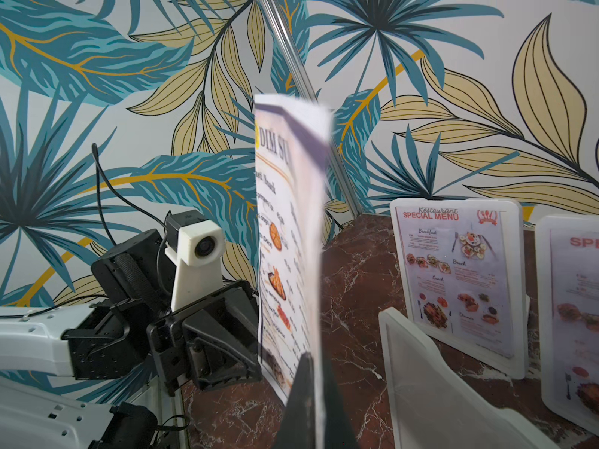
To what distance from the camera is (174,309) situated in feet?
0.79

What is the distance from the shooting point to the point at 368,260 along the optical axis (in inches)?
26.15

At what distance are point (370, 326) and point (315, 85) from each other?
0.68 meters

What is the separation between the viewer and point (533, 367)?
31.3 centimetres

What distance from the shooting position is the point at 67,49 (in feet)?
1.81

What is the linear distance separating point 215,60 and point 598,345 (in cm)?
86.2

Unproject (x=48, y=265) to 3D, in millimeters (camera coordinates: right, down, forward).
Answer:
(-544, 84, 579)

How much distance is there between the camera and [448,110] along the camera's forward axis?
20.80 inches

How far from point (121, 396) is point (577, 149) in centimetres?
109.6

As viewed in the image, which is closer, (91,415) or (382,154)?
(91,415)

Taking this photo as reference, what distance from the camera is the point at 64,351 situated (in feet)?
0.94

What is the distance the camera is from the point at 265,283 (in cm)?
13.5

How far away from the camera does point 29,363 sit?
0.29 metres

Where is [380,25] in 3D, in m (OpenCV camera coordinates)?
(0.181, -0.413, 0.548)

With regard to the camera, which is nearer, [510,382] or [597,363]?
[597,363]

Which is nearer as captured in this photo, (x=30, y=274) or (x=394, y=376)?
(x=394, y=376)

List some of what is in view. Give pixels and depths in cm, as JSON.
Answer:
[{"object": "empty white narrow rack", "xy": [425, 380], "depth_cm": 19.0}]

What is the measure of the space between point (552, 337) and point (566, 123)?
1.165 feet
